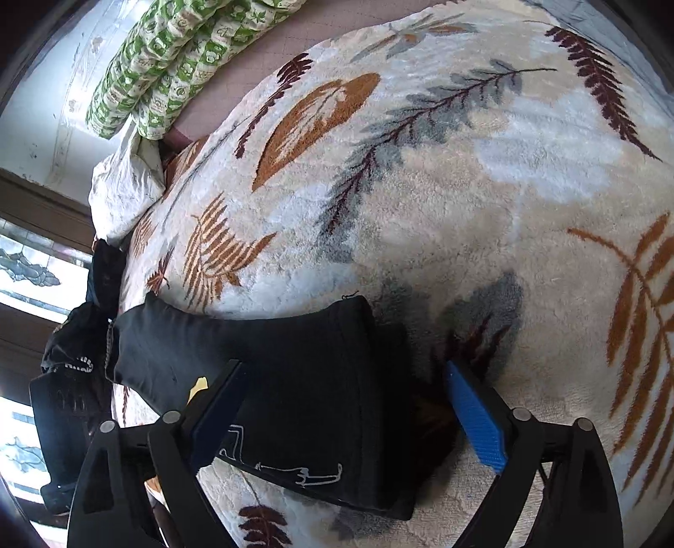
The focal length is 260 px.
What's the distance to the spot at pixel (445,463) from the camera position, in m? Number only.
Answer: 0.092
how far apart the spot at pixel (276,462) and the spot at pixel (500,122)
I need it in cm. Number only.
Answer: 24.6
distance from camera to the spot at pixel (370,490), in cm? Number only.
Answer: 8.3
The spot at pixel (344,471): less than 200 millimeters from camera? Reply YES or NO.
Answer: YES
